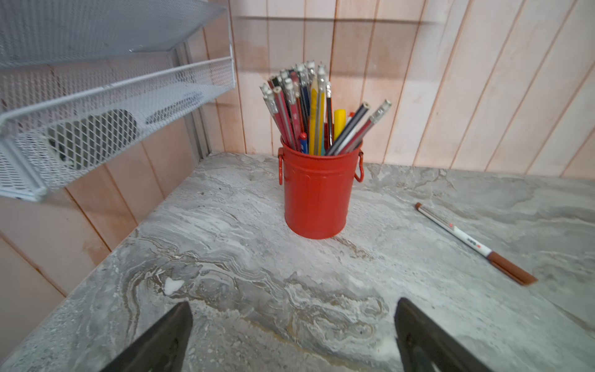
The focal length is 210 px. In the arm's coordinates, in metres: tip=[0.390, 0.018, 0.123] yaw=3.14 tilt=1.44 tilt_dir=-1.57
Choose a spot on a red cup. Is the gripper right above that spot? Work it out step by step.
Red cup: pixel (317, 193)
Where the gripper would land: below the picture
Gap right in the picture ≈ 0.028 m
Gap up in the picture ≈ 0.141 m
Picture right, in the arm's axes = (cos(yaw), sin(yaw)) = (cos(3.14), sin(3.14)) = (-1.000, 0.002)
Picture up, in the arm's axes = (-sin(yaw), cos(yaw)) = (-0.002, -1.000)
Move = gap right · picture right + gap up · picture up = 0.028 · (-1.000, 0.002) + 0.141 · (-0.002, -1.000) = (-0.028, -0.141) m
Goal = tip + move = (0.390, 0.018) + (-0.028, -0.141) = (0.362, -0.123) m
Length of the move = √((-0.028)² + (-0.141)²) = 0.144 m
Lined up (within 0.02 m)? 0.144 ≥ 0.02, so no
